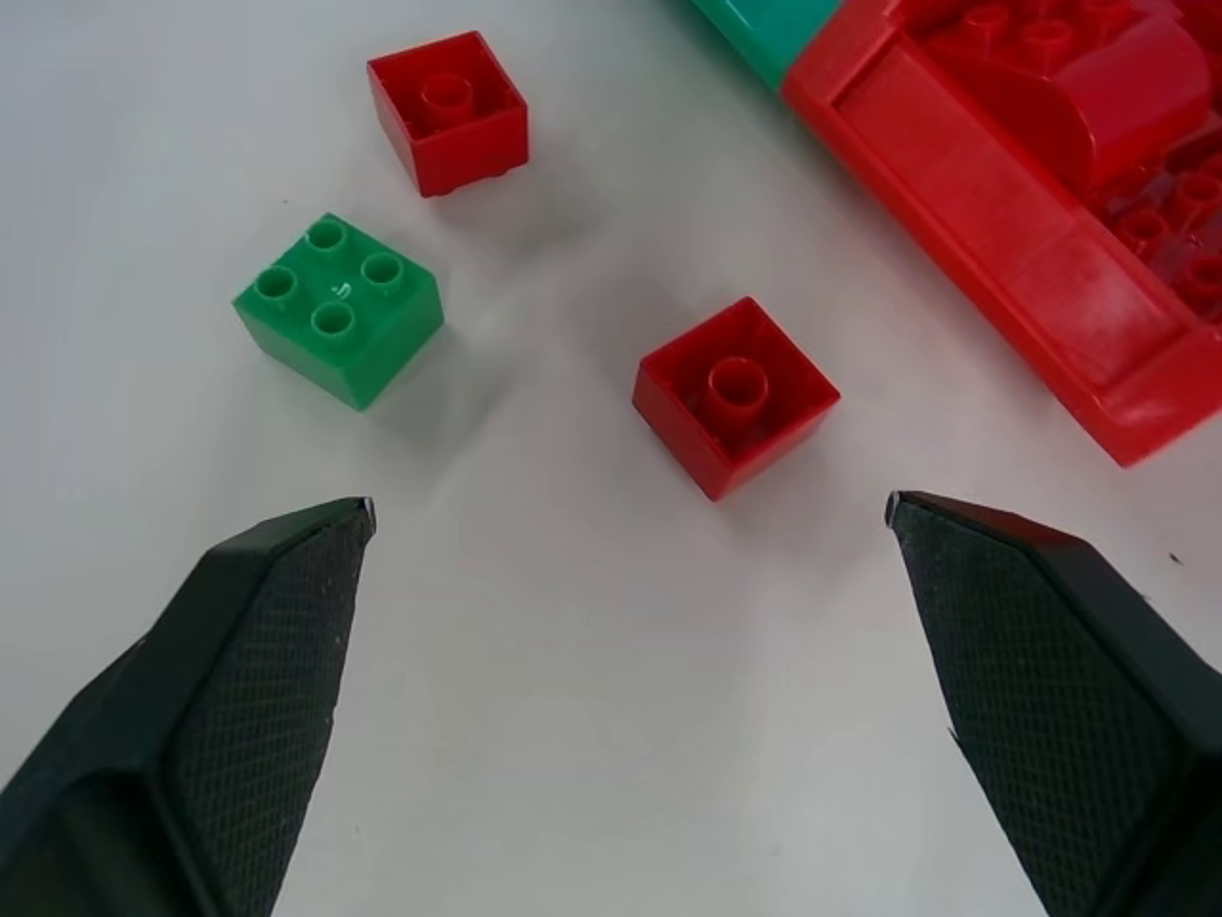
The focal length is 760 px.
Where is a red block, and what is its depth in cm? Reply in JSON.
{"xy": [732, 396], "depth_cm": 17.1}
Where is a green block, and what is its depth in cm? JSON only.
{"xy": [340, 310], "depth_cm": 16.2}
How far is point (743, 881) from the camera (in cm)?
15.0
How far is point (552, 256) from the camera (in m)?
0.197
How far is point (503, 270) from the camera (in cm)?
19.4
